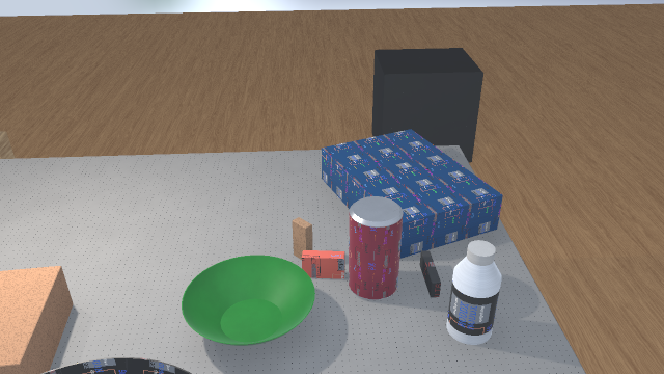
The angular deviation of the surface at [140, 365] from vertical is 7°.
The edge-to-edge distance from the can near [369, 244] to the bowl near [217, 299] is 6 cm.
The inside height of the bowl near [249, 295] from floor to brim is 4 cm.
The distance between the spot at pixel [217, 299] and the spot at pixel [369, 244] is 21 cm.
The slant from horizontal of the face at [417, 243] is 90°.
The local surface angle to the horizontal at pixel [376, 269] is 90°.
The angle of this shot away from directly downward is 60°.
